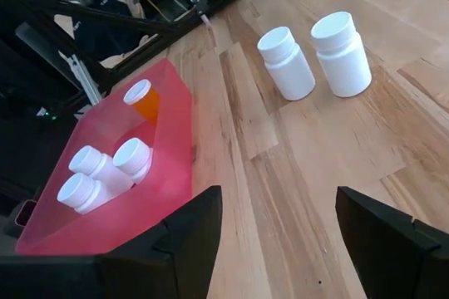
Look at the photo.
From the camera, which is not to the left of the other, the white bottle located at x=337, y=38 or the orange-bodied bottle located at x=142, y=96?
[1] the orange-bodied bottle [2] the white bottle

[2]

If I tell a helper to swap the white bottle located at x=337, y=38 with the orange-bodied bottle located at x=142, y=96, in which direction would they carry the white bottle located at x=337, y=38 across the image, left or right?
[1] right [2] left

[2]

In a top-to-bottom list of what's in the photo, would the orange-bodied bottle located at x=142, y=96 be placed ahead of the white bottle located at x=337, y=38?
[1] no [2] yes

[1]

